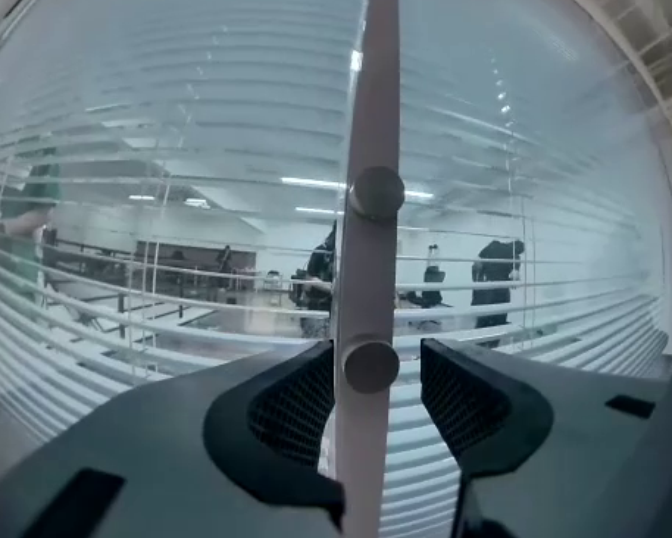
- the spot at x=571, y=147 or the spot at x=460, y=33 farther away: the spot at x=571, y=147
- the spot at x=496, y=61 camera depth: 16.2 cm
- Euclidean the spot at x=460, y=33–the spot at x=380, y=113: 25.0 cm
- farther target (the spot at x=380, y=113, the spot at x=528, y=288): the spot at x=528, y=288
- camera depth of the spot at x=378, y=331: 10.8 cm
